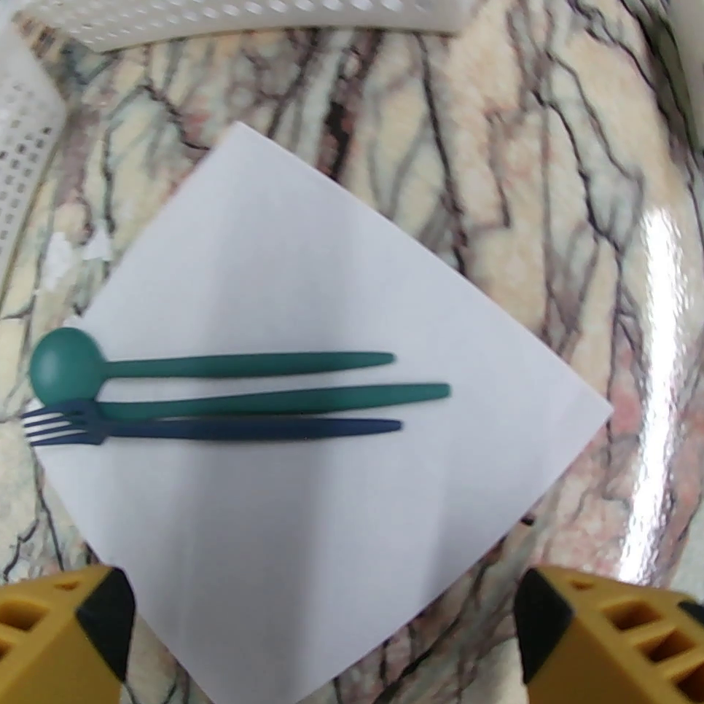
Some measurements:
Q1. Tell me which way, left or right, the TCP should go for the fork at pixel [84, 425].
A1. left

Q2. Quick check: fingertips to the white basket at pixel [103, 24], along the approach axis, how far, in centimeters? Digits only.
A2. 24.4

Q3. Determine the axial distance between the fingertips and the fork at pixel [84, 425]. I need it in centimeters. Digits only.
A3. 11.1

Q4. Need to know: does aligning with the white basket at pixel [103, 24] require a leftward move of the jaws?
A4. Yep

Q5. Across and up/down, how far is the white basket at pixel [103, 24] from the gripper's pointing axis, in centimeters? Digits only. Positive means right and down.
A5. -12.6, -16.9

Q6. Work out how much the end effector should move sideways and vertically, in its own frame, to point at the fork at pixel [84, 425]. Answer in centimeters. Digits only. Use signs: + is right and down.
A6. -10.1, 3.8

